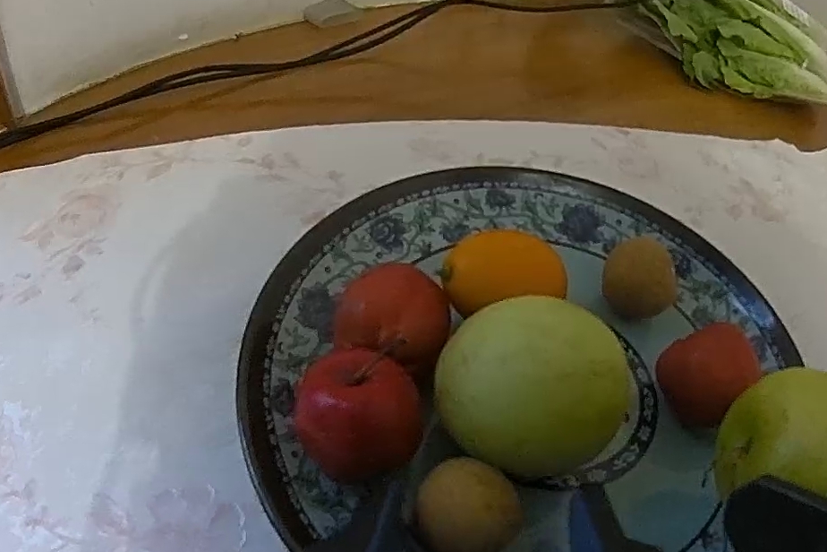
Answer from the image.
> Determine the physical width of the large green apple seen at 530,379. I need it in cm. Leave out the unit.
4.4
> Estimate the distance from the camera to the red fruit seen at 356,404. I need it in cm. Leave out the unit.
11.8
